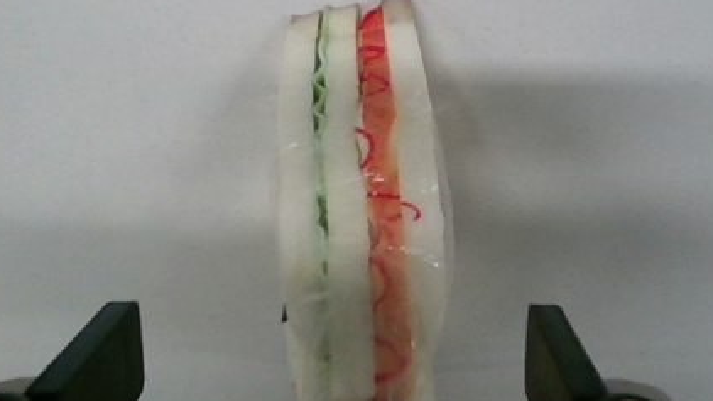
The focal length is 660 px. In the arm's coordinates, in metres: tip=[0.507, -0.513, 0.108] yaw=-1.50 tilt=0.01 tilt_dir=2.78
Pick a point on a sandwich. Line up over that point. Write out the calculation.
Sandwich: pixel (360, 232)
Where the gripper would land: (344, 277)
Error right in the picture: about 0.004 m
Error up in the picture: about 0.010 m
Picture right, in the arm's axes = (cos(yaw), sin(yaw)) = (cos(-1.50), sin(-1.50)) = (0.071, -0.997)
Picture up, in the arm's axes = (-sin(yaw), cos(yaw)) = (0.997, 0.071)
Move = error right * picture right + error up * picture up = 0.004 * (0.071, -0.997) + 0.010 * (0.997, 0.071) = (0.010, -0.003) m
New position = tip + move = (0.507, -0.513) + (0.010, -0.003) = (0.517, -0.516) m
Length of the move = sqrt(0.010^2 + (-0.003)^2) = 0.010 m
Already lined up (within 0.02 m)? 0.010 < 0.02, so yes
